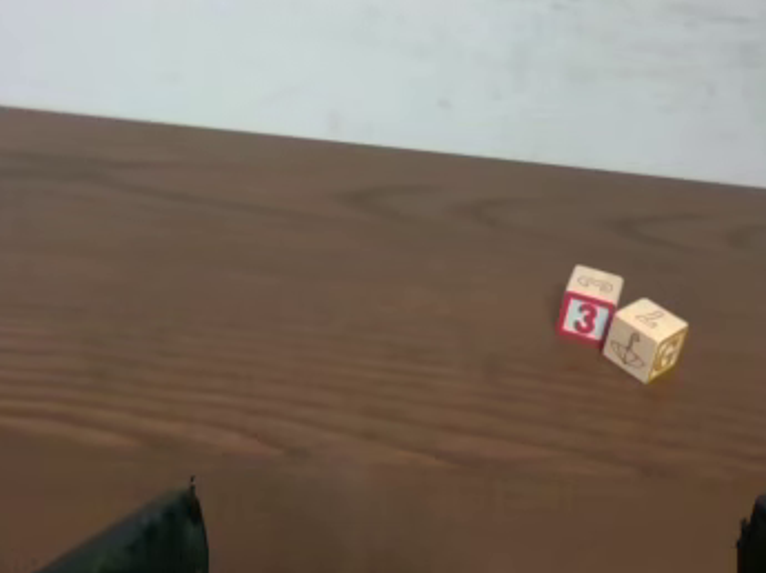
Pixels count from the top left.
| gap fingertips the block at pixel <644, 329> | 29.5 centimetres. |
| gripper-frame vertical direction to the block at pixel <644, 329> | Down. |
